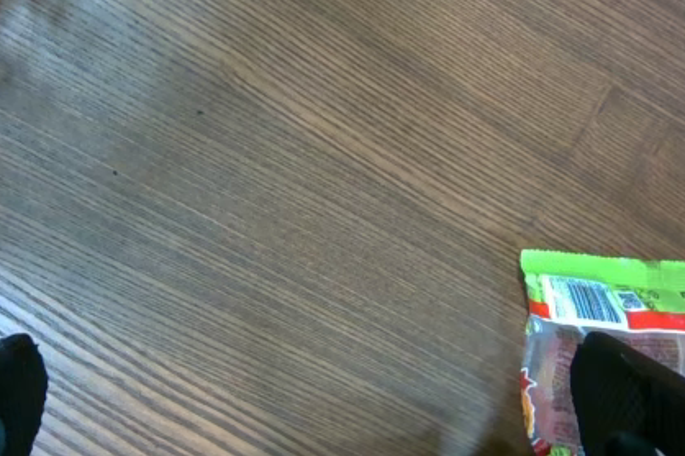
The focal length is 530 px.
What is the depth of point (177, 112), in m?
0.240
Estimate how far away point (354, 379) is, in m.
0.247
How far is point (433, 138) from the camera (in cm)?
25.2
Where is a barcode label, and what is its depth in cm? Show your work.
Pixel: (580, 299)
Edges: (582, 324), (587, 280)
Apparent size = √((587 - 582)² + (324 - 280)²) = 44 px
Real size ≈ 2.1 cm
Depth = focal length · real size / apparent size = 530 · 2.1 / 44 = 25.3 cm
